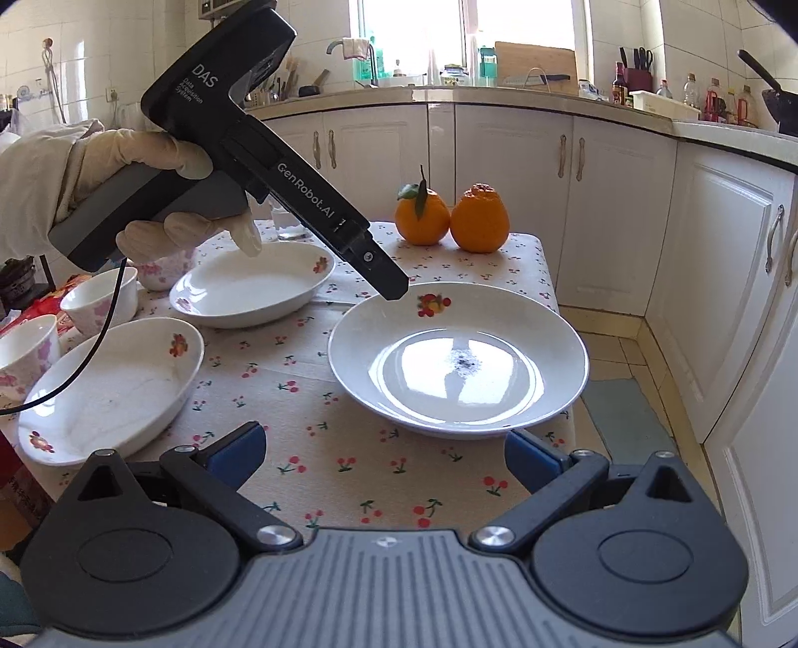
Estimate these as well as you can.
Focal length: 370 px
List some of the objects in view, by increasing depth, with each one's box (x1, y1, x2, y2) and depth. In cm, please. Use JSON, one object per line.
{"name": "white plate", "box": [18, 318, 204, 467], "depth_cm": 27.5}
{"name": "white plate", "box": [328, 282, 589, 439], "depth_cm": 27.7}
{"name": "white floral bowl", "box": [61, 267, 138, 337], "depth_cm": 29.8}
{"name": "white floral bowl", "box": [132, 248, 197, 291], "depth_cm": 40.1}
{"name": "white plate", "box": [170, 242, 335, 328], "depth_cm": 41.5}
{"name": "orange fruit", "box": [450, 184, 510, 253], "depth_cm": 45.0}
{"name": "orange fruit", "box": [395, 179, 450, 246], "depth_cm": 47.5}
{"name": "gray floor mat", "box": [582, 378, 677, 464], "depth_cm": 86.8}
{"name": "green plastic bottle", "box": [479, 47, 497, 80], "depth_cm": 101.2}
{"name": "glass sauce bottle", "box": [612, 62, 628, 105], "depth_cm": 102.1}
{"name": "wooden cutting board", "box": [495, 41, 578, 95], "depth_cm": 112.7}

